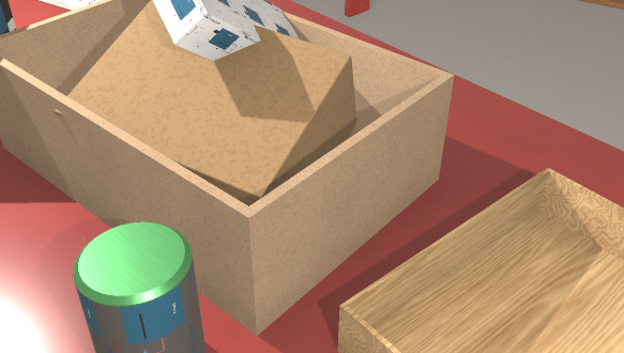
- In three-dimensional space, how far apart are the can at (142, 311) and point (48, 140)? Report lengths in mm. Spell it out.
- two hundred seventy-seven millimetres
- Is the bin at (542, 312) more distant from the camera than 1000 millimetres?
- no
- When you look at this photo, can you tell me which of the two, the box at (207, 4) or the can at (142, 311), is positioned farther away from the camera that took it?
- the box
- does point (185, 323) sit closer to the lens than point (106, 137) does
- yes
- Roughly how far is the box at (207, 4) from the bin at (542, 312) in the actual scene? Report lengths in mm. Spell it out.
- three hundred sixty-four millimetres
